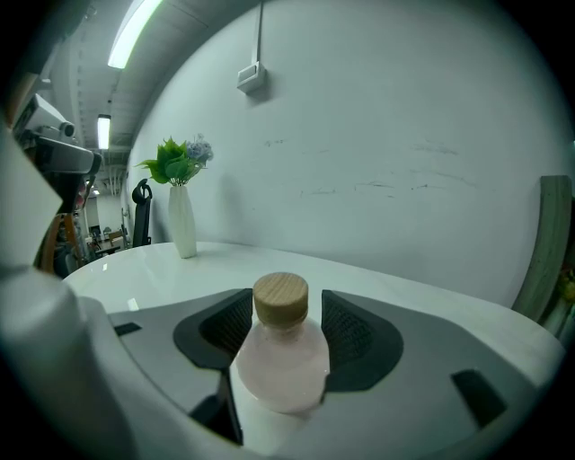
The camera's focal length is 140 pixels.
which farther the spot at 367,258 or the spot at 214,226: spot at 214,226
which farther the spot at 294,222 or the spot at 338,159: spot at 294,222
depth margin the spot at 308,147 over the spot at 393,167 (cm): 7
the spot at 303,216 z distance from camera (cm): 36
